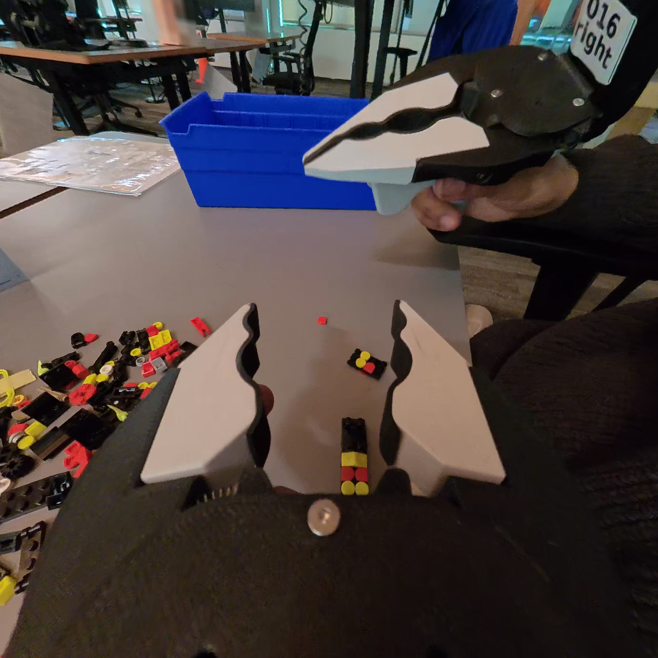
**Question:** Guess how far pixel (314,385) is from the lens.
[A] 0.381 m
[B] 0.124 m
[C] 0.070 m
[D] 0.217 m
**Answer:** [D] 0.217 m

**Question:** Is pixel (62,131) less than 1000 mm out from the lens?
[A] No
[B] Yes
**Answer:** [A] No

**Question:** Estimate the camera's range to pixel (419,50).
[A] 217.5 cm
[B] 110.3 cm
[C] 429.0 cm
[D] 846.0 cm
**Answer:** [C] 429.0 cm

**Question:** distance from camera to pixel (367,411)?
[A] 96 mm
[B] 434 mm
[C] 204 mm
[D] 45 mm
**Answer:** [C] 204 mm

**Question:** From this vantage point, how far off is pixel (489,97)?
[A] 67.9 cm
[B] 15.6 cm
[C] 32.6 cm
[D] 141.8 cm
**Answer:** [B] 15.6 cm

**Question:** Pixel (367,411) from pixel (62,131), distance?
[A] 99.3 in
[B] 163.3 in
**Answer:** [B] 163.3 in

